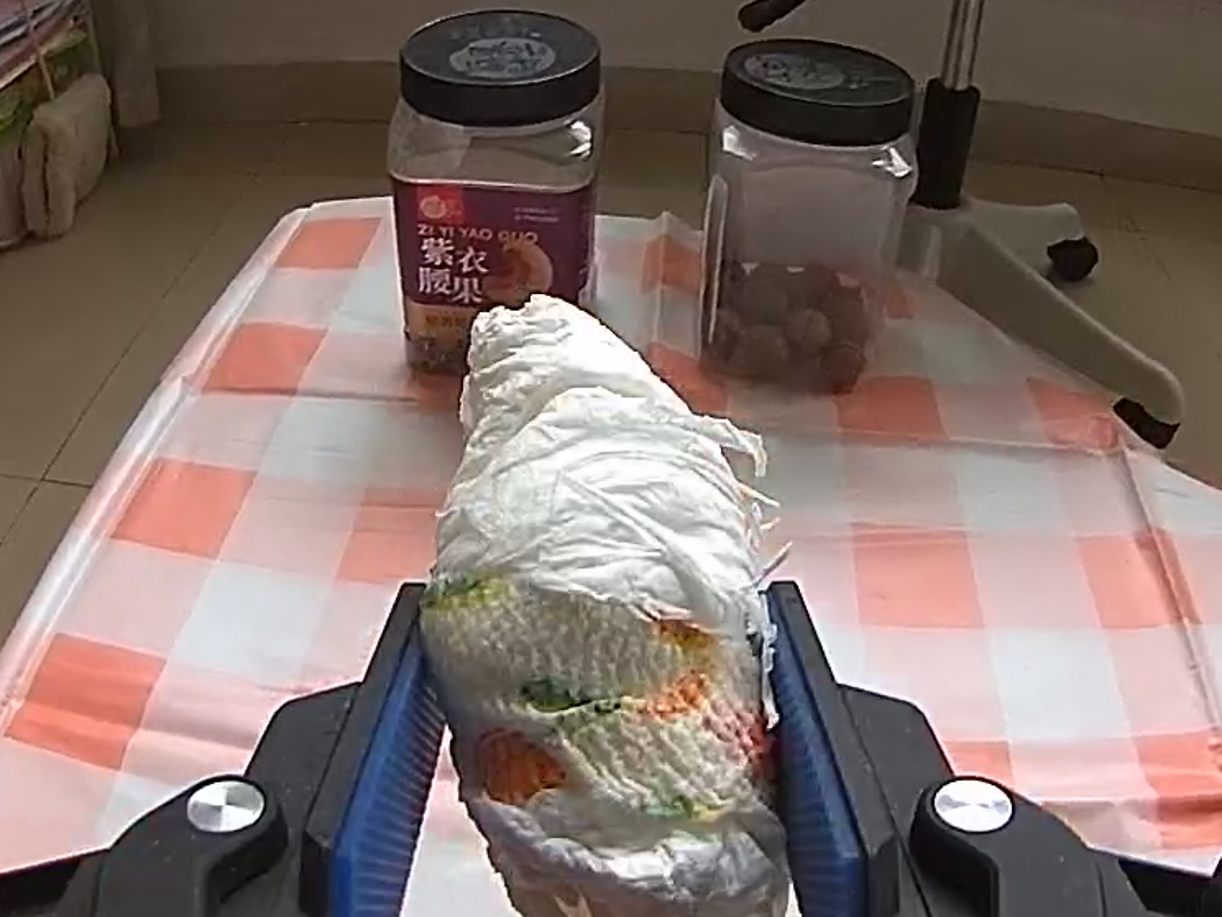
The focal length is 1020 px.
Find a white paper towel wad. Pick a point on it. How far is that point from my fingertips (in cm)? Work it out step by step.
Where the fingertips would meet: at (598, 633), depth: about 13.1 cm
White paper towel wad: at (598, 612), depth: about 9.8 cm
Forward = object depth - fingertip depth = 9.8 - 13.1 = -3.3 cm
Right of the fingertips: about 0.0 cm
Down from the fingertips: about -1.1 cm
Total distance = sqrt(forward^2 + right^2 + down^2) = sqrt((-3.3)^2 + 0.0^2 + (-1.1)^2) = 3.5 cm
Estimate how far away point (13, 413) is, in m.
0.899
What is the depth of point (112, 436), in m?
0.883
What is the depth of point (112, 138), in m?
1.315
